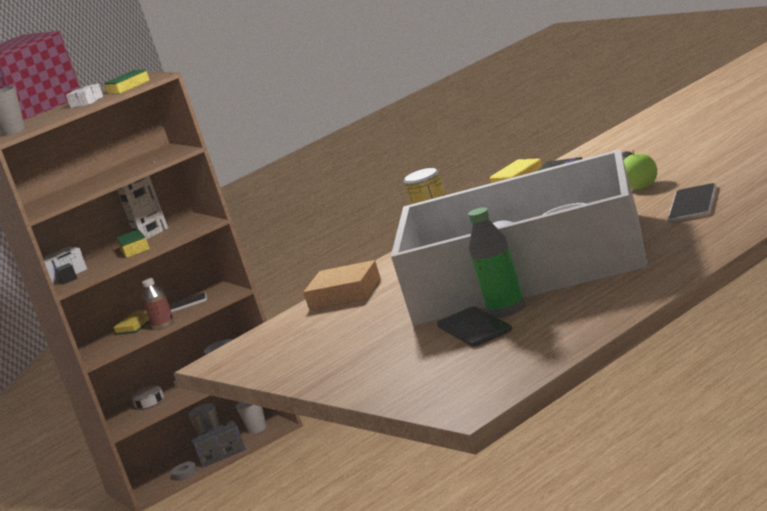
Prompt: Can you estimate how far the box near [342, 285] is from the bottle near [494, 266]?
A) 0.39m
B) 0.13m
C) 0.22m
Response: A)

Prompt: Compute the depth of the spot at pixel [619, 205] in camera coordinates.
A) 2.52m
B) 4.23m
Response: A)

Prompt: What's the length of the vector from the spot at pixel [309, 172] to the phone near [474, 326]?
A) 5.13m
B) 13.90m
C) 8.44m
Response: A)

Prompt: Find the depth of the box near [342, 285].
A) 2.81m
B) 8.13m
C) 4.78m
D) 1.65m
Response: A)

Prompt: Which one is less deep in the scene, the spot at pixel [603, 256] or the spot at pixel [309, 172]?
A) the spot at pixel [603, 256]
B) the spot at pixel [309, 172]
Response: A)

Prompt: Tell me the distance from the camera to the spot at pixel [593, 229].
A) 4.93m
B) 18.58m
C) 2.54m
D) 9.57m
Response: C)

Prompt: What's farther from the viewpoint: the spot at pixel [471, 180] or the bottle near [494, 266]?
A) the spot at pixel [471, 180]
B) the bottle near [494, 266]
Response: A)

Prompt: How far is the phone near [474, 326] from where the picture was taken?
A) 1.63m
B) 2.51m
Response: B)

